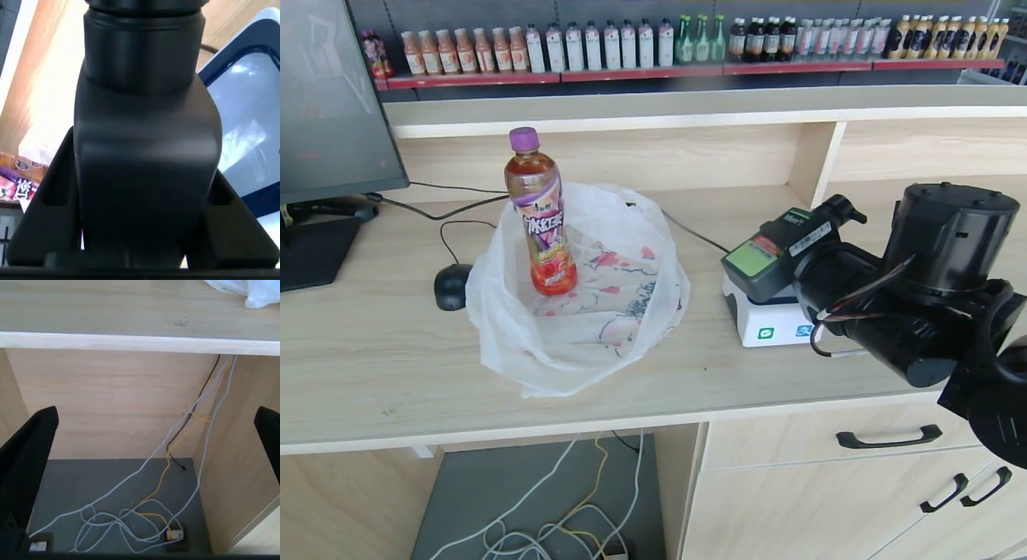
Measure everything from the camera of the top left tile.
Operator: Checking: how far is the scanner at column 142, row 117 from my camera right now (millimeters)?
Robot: around 61 mm
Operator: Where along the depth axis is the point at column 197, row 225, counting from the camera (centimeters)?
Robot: around 8.3 cm
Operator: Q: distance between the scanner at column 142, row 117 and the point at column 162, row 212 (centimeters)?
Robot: around 2.9 cm
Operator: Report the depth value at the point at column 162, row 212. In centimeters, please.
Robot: around 7.4 cm
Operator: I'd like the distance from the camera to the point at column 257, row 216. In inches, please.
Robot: around 5.1 in
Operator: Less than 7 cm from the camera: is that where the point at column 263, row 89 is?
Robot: no
